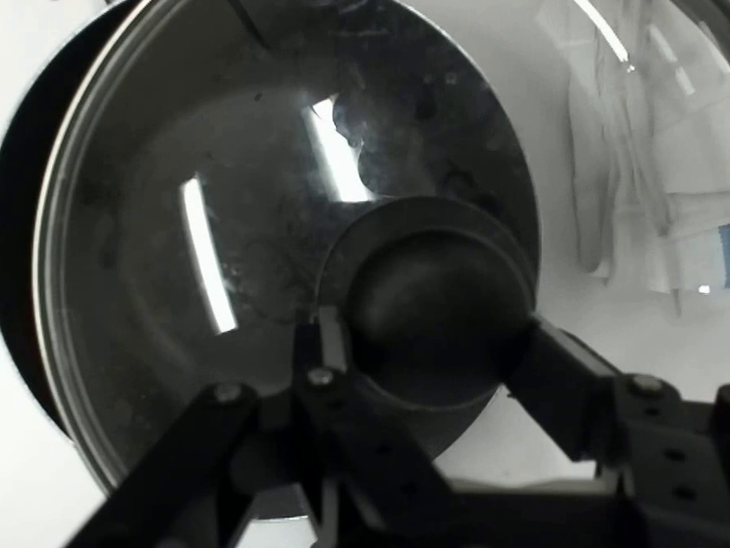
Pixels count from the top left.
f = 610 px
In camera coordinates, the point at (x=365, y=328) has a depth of 16.0 centimeters.
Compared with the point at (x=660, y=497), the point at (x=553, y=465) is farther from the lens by 31.9 centimeters.
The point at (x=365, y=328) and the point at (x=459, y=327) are 2.4 centimeters apart.
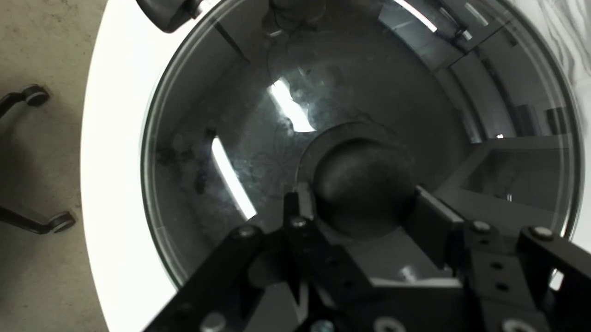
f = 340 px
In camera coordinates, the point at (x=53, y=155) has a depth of 109.3 centimeters.
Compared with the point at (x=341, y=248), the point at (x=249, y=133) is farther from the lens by 11.7 centimeters.
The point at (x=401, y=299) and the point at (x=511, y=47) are 17.8 centimeters apart.
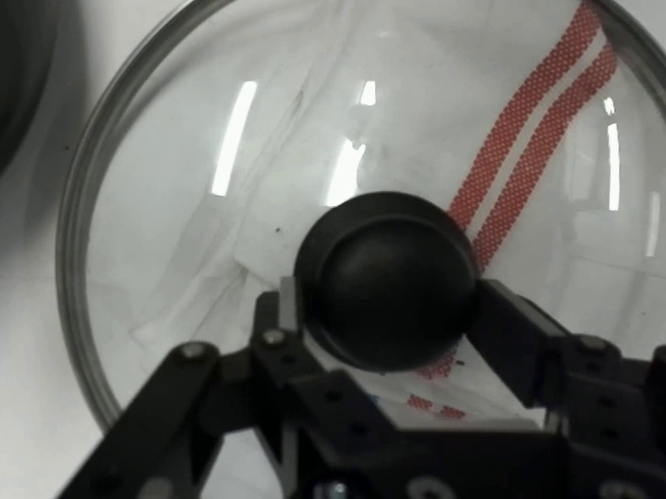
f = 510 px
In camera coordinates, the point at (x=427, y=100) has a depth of 18.6 centimeters.
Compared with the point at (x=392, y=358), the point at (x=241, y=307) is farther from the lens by 4.5 centimeters.
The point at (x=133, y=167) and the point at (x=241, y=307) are 7.5 centimeters apart.
